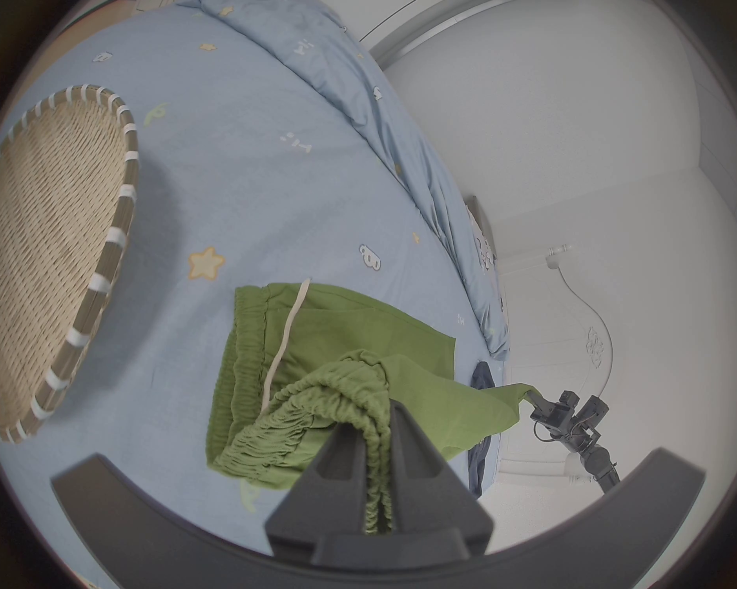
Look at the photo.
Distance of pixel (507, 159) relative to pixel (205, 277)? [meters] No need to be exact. 1.76 metres
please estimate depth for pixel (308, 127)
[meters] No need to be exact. I'd estimate 0.29 metres.
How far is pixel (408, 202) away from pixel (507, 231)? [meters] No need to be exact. Approximately 1.56 metres.
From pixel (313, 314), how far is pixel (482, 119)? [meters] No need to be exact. Roughly 1.55 metres.
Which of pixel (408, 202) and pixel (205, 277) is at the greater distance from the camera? My answer is pixel (408, 202).
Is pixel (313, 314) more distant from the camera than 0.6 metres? nope
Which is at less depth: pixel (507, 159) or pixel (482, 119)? That would be pixel (482, 119).
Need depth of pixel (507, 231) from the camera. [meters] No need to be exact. 1.53 metres from the camera.
